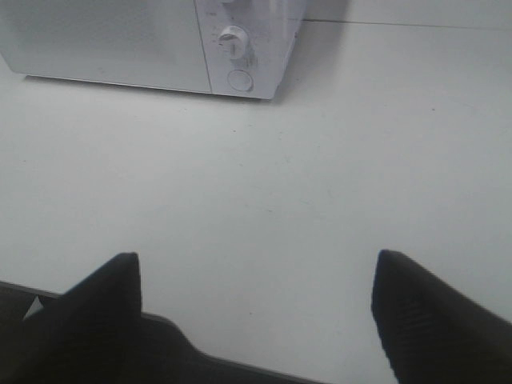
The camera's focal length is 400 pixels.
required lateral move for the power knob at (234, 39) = left
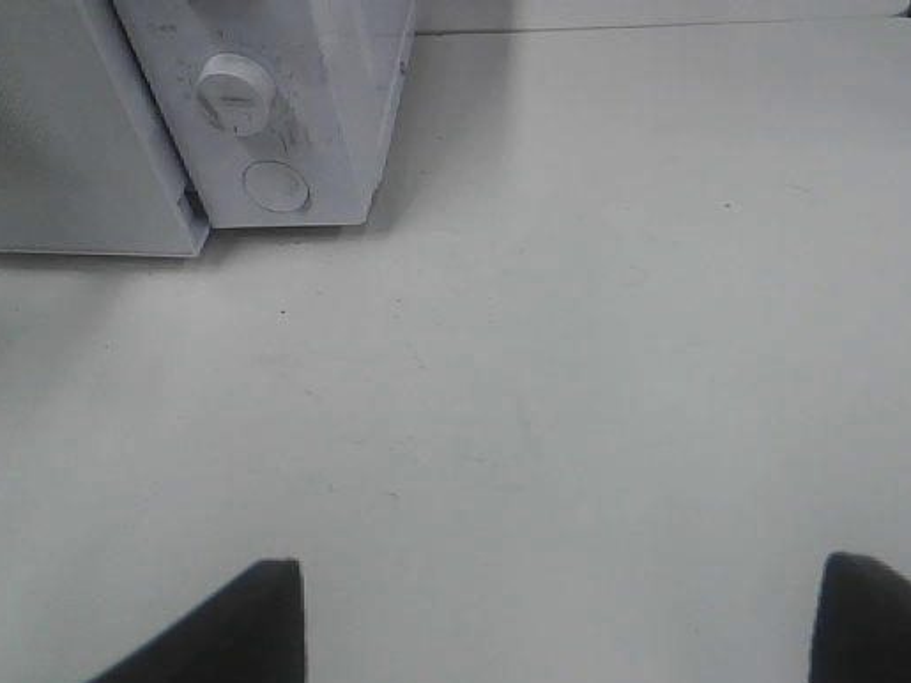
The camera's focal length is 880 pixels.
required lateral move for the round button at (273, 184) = left
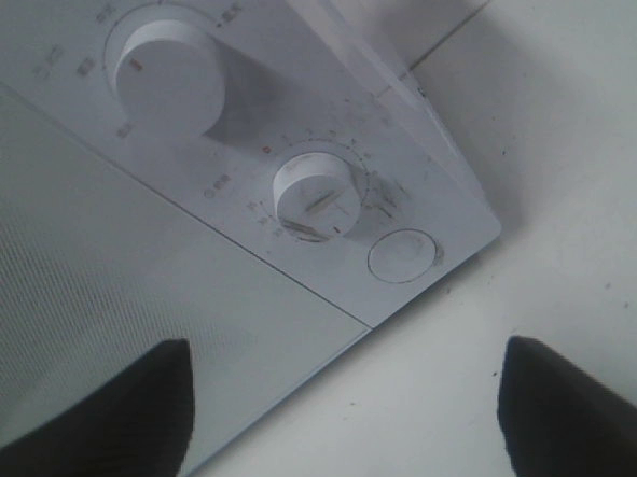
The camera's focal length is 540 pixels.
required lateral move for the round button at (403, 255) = right
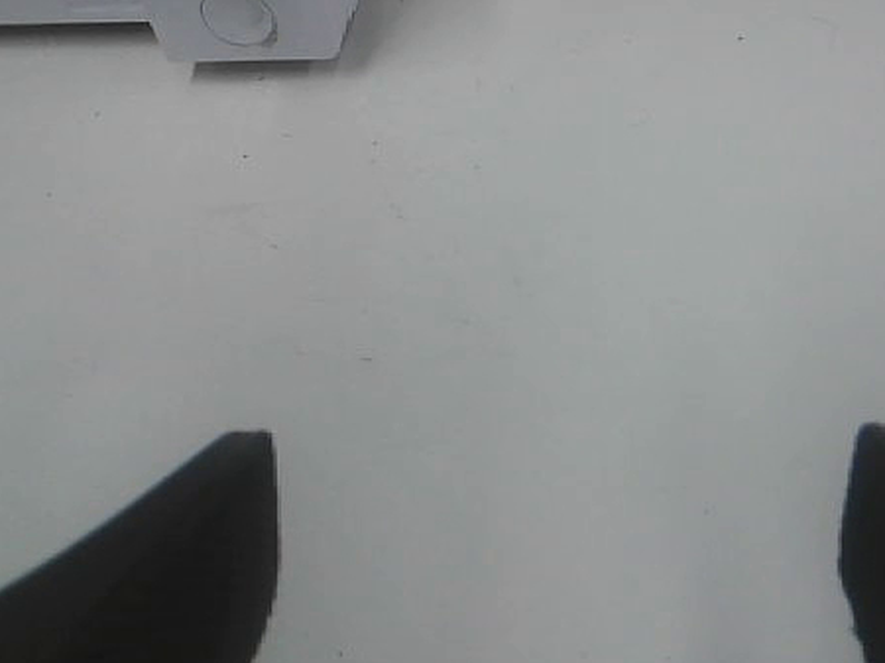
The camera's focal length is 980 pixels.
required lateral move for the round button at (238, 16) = left
